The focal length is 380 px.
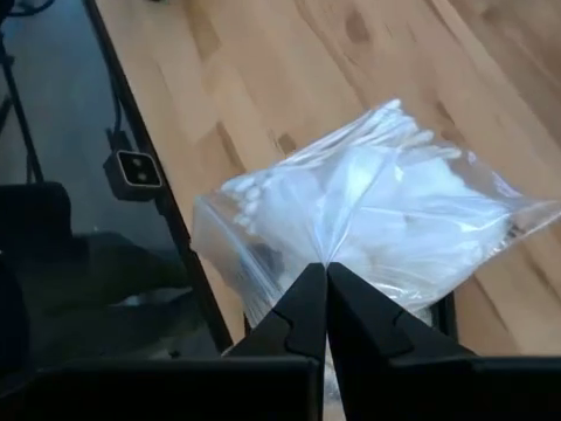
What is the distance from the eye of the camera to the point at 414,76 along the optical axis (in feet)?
0.960

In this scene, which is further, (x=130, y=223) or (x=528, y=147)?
(x=130, y=223)

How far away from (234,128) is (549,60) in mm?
266

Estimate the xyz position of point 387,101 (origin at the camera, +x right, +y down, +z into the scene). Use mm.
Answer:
(87, -88, 303)

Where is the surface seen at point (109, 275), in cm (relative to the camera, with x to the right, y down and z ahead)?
(-21.0, 8.0, 47.1)

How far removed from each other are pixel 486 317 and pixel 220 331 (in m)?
0.244

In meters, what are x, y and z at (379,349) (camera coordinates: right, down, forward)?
(0.016, 0.022, 0.060)

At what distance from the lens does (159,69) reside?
440mm

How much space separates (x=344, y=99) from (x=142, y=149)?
0.804ft

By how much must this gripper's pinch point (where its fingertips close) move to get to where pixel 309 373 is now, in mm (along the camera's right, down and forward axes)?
(-12, -4, -74)

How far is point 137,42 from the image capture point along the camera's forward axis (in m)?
0.462

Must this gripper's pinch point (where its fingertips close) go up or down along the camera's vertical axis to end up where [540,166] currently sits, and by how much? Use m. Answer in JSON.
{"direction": "up", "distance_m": 0.048}

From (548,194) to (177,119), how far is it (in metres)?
0.355

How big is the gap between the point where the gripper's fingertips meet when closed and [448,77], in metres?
0.236

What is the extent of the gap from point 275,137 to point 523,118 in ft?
0.659

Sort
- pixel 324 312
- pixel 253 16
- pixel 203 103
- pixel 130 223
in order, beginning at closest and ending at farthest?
pixel 324 312, pixel 253 16, pixel 203 103, pixel 130 223

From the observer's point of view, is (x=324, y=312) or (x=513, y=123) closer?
(x=324, y=312)

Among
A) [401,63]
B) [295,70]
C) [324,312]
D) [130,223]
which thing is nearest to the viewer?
[324,312]

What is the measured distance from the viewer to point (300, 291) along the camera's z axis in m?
0.083

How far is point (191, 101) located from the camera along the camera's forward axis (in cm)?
41.3

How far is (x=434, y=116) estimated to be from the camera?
0.932ft

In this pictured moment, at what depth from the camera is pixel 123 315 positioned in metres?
0.455

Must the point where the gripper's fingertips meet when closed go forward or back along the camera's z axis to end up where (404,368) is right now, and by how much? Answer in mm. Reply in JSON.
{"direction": "back", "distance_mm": 58}

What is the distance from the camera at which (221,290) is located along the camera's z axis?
384mm

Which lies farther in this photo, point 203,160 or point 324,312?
point 203,160

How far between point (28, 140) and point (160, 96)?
282 millimetres

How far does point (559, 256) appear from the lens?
0.241 metres
